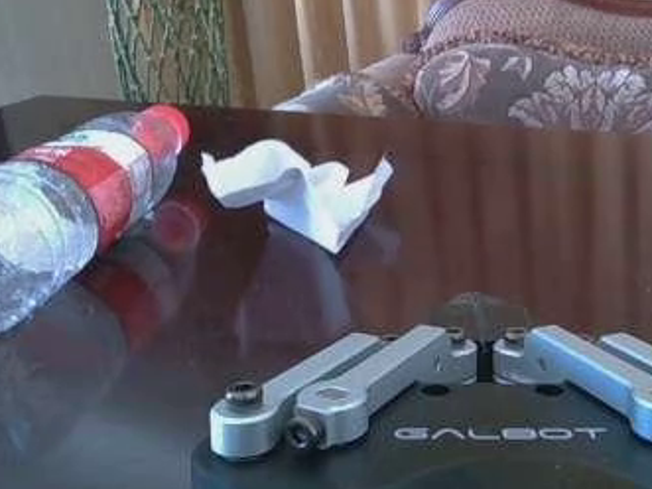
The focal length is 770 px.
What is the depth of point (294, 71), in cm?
276.1
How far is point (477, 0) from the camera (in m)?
1.75
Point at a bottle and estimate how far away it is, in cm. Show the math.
Position in the image: (22, 221)
Opposite edges: (10, 160), (70, 280)
Size in pixels = √((70 − 10)² + (280 − 160)²) = 134 px
Physical size ≈ 5.9 cm
Distance from the camera = focal length × physical size ÷ size in pixels = 770 × 5.9 ÷ 134 = 33.9 cm
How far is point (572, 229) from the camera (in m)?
0.37
